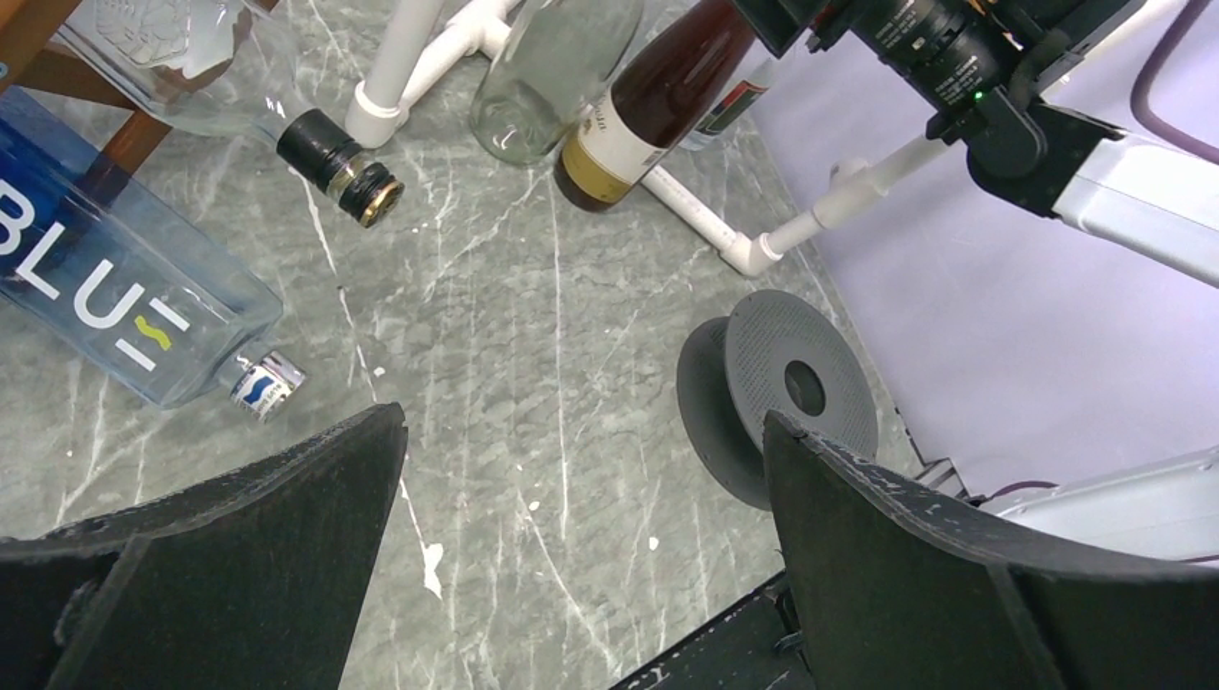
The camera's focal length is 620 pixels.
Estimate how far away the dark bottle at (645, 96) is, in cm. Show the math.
Actual span ≈ 7.0 cm
Edges: (621, 74), (686, 134)
Span in pixels = √((686 − 621)² + (134 − 74)²) = 88 px
Distance from the camera = focal length × actual span ÷ span in pixels = 620 × 7.0 ÷ 88 = 49.3 cm
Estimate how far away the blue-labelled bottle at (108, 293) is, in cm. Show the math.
Actual span ≈ 7.6 cm
Edges: (70, 342), (174, 211)
Span in pixels = √((174 − 70)² + (342 − 211)²) = 167 px
Distance from the camera = focal length × actual span ÷ span in pixels = 620 × 7.6 ÷ 167 = 28.2 cm
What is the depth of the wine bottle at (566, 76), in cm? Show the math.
Actual span ≈ 8.3 cm
Edges: (506, 45), (599, 94)
Span in pixels = √((599 − 506)² + (94 − 45)²) = 105 px
Distance from the camera = focal length × actual span ÷ span in pixels = 620 × 8.3 ÷ 105 = 49.0 cm
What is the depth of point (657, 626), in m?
0.460
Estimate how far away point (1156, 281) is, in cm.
60.1
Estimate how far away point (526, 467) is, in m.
0.452
